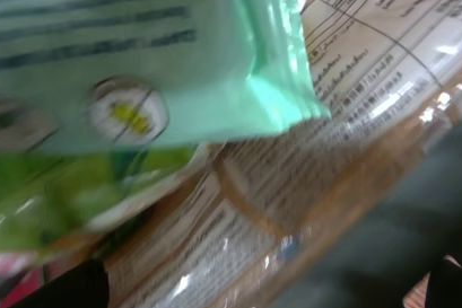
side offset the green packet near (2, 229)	Left: 5.7 centimeters
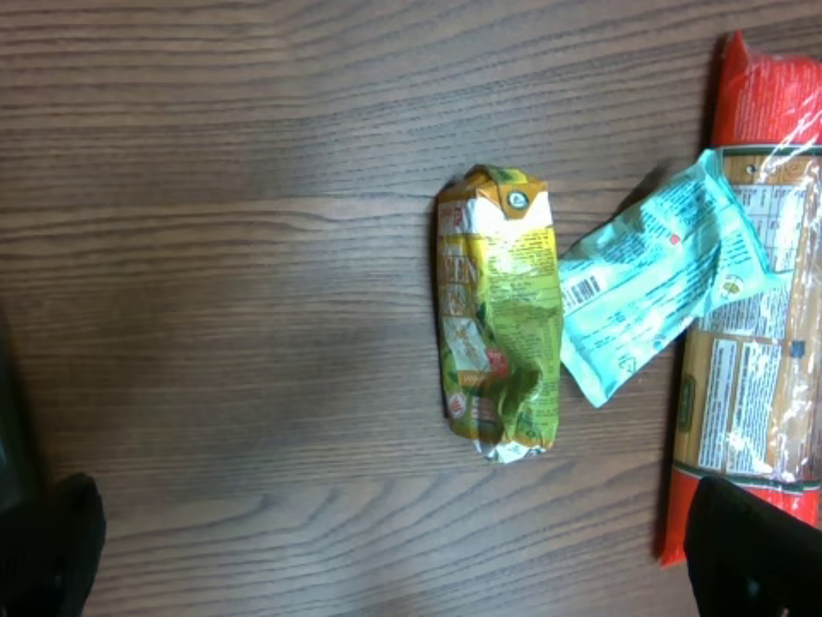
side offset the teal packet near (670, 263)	Right: 14.9 centimeters
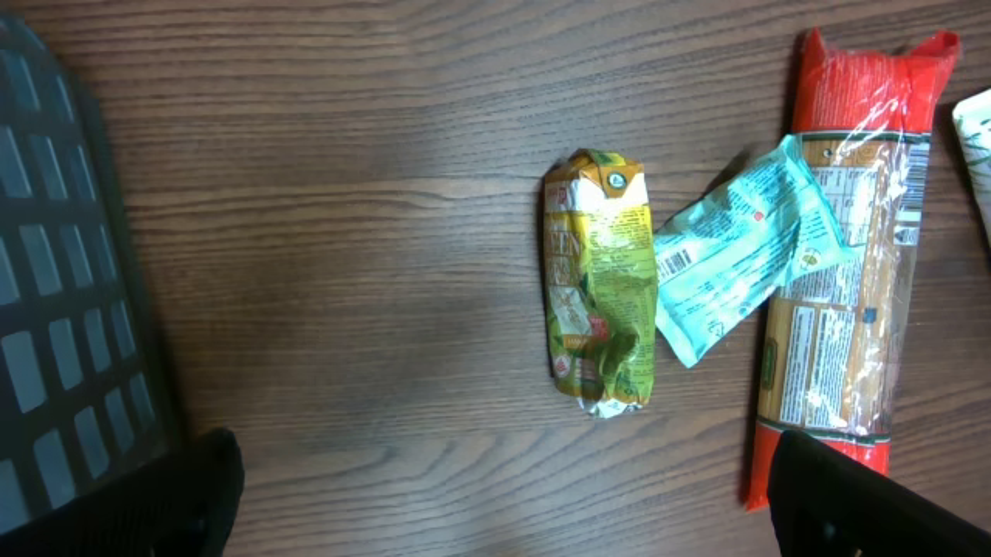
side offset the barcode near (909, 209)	Right: 24.1 centimeters
